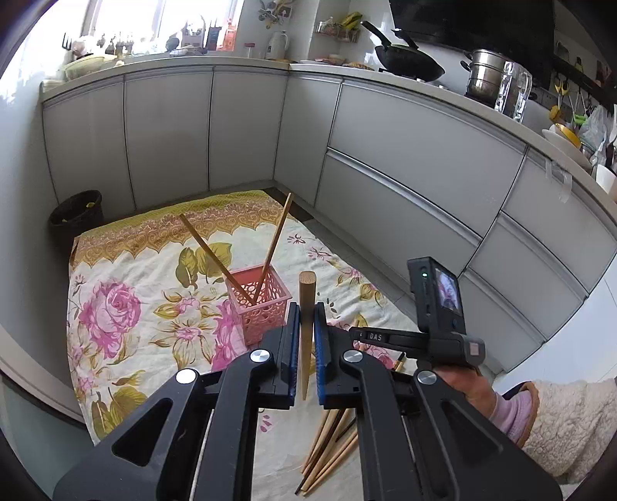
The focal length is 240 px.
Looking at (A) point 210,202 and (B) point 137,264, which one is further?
(A) point 210,202

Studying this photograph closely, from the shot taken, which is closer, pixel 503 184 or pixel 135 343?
pixel 135 343

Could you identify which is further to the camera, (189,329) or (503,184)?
(503,184)

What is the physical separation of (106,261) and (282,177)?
106.0cm

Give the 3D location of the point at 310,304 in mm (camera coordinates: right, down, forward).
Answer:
(1, 25, 114)

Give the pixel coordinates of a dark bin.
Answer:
(75, 216)

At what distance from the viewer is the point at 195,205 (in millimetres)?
598

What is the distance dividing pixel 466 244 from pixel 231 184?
1.14m

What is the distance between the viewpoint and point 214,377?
2.85 inches

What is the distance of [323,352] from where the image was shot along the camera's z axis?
0.267 ft

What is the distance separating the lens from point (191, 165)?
98.9 centimetres

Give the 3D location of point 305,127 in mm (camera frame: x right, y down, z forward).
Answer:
(-13, -595, 1023)

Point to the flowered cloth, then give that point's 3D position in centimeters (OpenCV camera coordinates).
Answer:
[127,269], at (-38.0, 3.6, 39.1)

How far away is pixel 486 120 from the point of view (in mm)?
446

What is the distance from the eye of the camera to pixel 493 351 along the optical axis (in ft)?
2.01

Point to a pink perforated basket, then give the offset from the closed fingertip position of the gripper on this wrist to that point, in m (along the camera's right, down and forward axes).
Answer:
(256, 308), offset (-0.066, 0.037, 0.163)

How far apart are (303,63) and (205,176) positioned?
2.908ft

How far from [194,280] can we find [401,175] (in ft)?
2.33

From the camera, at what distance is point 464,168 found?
0.57 m

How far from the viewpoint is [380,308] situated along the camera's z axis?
45.1 centimetres
